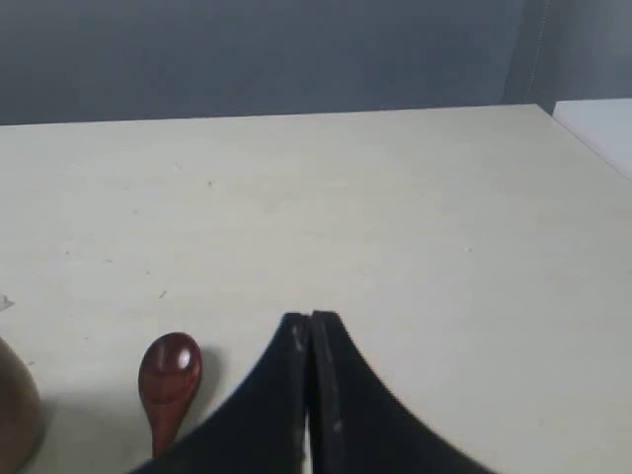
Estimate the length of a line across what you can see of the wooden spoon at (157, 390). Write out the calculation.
Actual span ≈ 3.5 cm
Edge pixels: (138, 381), (189, 404)
Span in the image = √((189 − 138)² + (404 − 381)²) = 56 px
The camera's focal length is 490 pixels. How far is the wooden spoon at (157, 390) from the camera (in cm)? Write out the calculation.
Distance from the camera = focal length × actual span / span in the image = 490 × 3.5 / 56 = 30.6 cm
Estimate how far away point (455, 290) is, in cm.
38.2
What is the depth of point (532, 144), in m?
0.580
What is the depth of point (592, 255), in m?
0.414
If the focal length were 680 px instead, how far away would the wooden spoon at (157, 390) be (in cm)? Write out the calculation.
Distance from the camera = focal length × actual span / span in the image = 680 × 3.5 / 56 = 42.5 cm
